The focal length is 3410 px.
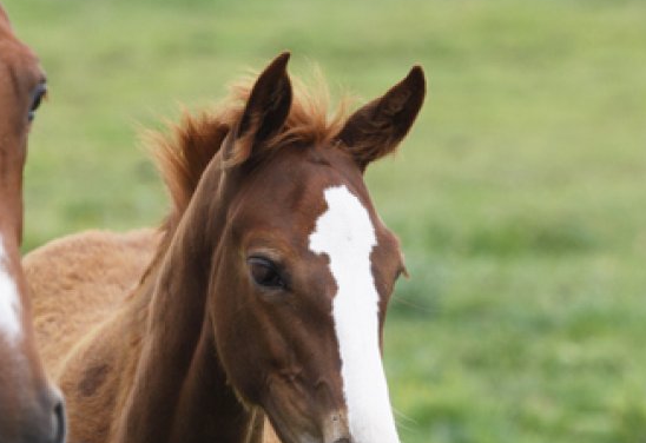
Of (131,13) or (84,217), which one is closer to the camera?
(84,217)

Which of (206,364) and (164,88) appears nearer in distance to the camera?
(206,364)

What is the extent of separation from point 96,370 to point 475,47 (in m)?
23.2

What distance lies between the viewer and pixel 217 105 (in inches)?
285

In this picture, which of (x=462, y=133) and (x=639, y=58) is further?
(x=639, y=58)

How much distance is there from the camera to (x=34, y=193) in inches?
791

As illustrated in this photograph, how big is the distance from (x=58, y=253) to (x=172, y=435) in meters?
2.48

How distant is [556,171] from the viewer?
74.8ft

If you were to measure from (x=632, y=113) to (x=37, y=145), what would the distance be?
18.3ft

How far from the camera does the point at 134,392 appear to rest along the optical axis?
6952mm

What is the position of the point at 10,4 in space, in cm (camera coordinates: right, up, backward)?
(-304, 211, -3304)

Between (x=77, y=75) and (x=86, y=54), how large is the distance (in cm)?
143

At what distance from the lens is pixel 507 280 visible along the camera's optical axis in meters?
17.4

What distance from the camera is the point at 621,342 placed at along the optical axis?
1561cm

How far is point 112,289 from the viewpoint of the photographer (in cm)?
872

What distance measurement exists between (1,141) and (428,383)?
32.2 feet

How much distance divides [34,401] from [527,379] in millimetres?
10396

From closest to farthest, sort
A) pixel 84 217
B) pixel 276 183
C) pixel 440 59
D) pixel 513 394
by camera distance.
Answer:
pixel 276 183 → pixel 513 394 → pixel 84 217 → pixel 440 59

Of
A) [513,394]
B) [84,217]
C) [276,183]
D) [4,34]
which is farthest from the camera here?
[84,217]

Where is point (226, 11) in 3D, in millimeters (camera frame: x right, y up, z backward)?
(-918, 2010, -32544)

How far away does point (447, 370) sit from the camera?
14693 mm

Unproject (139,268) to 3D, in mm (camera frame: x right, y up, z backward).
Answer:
(-474, -120, -8805)

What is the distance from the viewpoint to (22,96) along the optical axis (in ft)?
15.4
